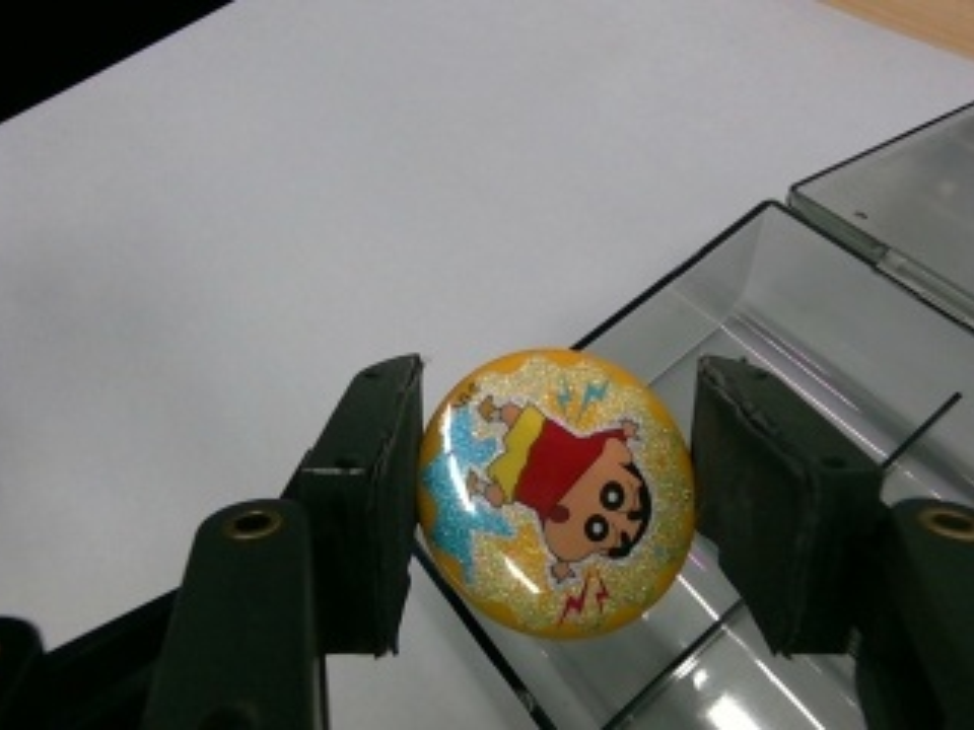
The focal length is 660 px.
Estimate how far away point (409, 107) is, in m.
0.283
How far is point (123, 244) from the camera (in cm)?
26.0
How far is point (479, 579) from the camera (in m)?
0.081
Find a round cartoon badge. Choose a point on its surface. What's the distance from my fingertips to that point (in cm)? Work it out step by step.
Where the fingertips would meet: at (553, 403), depth ≈ 11.2 cm
Round cartoon badge: at (558, 479), depth ≈ 8.4 cm
Forward = object depth - fingertip depth = 8.4 - 11.2 = -2.8 cm
Right of the fingertips ≈ -0.2 cm
Down from the fingertips ≈ 0.8 cm
Straight-line distance = sqrt(forward^2 + right^2 + down^2) = sqrt((-2.8)^2 + (-0.2)^2 + 0.8^2) = 2.9 cm
